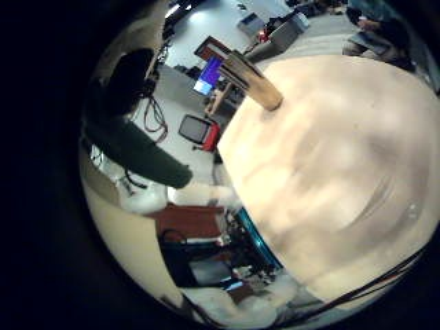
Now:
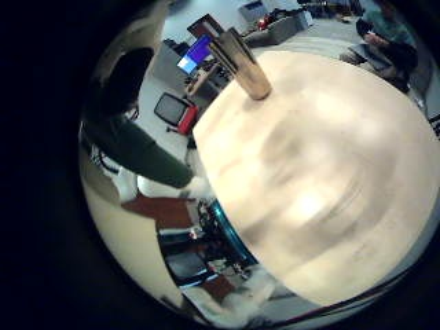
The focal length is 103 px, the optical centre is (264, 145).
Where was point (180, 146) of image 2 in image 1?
[207, 161]
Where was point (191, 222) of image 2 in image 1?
[219, 231]
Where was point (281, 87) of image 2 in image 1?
[291, 94]
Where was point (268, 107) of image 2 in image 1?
[283, 115]
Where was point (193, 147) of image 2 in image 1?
[219, 162]
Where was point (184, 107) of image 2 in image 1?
[207, 126]
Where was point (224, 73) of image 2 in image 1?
[239, 90]
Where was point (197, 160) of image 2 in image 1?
[224, 173]
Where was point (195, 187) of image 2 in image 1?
[222, 196]
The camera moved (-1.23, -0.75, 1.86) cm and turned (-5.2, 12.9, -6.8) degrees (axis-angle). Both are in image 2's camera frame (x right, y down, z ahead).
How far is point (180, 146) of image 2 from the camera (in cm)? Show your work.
In image 1: (207, 161)
Lens distortion: too large to triangulate
Depth ~ 178.3 cm
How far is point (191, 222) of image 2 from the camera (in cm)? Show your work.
In image 1: (219, 231)
Lens distortion: too large to triangulate
Depth ~ 126.8 cm
